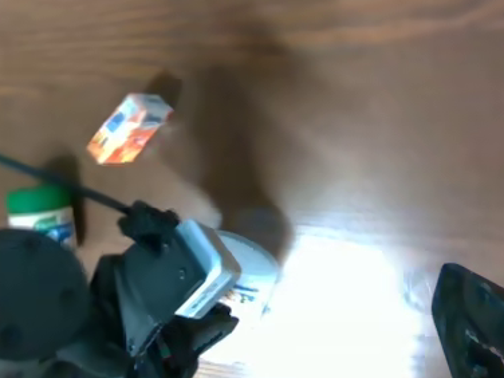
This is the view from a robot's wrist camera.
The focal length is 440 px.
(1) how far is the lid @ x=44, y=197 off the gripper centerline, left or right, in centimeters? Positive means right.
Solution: -17.3
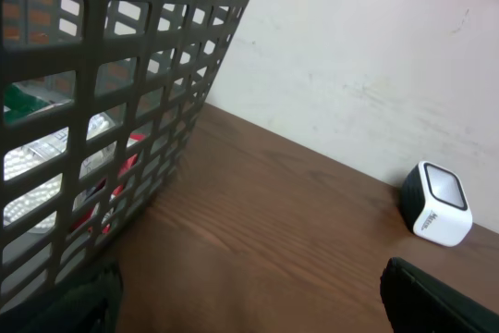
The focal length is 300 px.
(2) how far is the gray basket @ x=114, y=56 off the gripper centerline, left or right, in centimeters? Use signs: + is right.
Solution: -5.2
